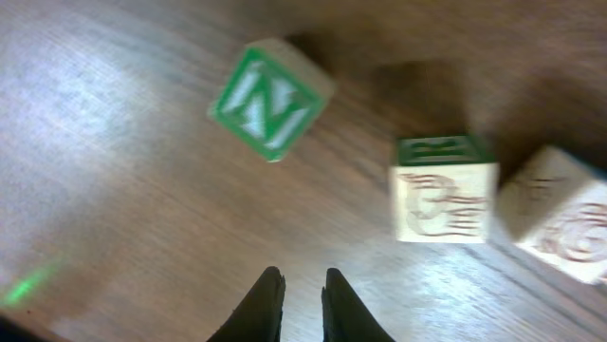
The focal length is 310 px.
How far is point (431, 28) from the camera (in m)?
0.109
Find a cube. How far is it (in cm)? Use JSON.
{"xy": [279, 90], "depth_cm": 10.1}
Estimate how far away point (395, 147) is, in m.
0.130
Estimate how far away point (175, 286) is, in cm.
20.4
